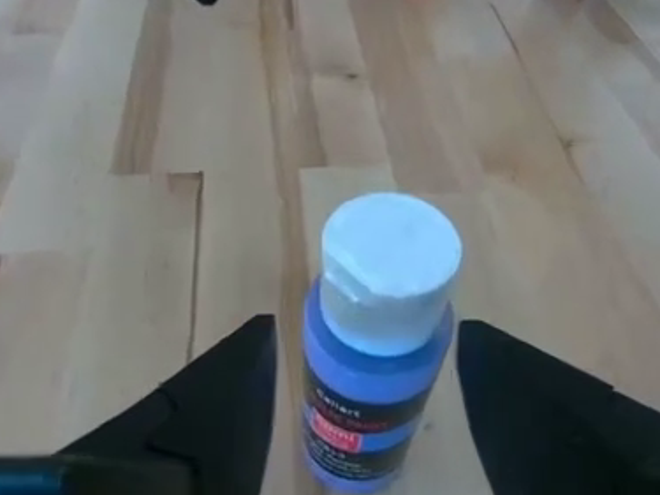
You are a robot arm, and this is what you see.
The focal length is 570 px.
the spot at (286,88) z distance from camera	30.8 cm
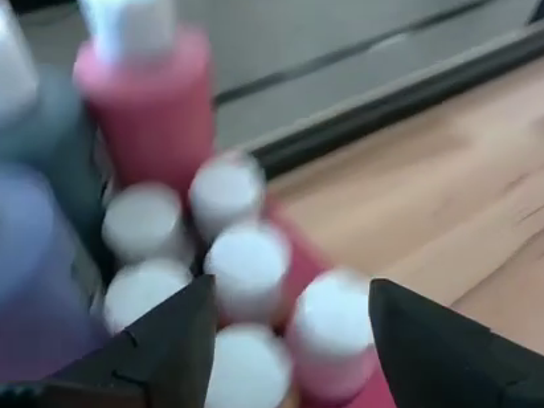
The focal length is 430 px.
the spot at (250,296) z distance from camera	13.8 cm
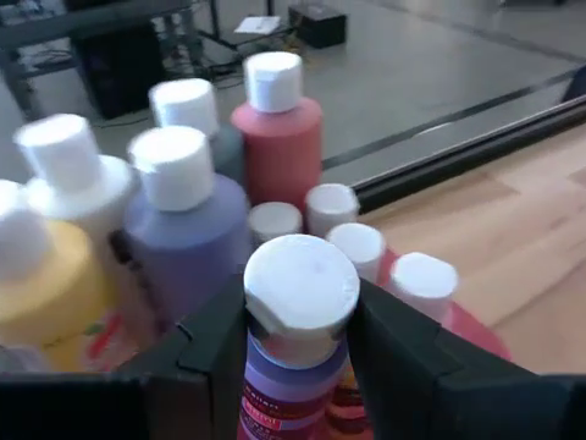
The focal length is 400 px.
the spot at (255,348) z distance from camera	10.1 cm
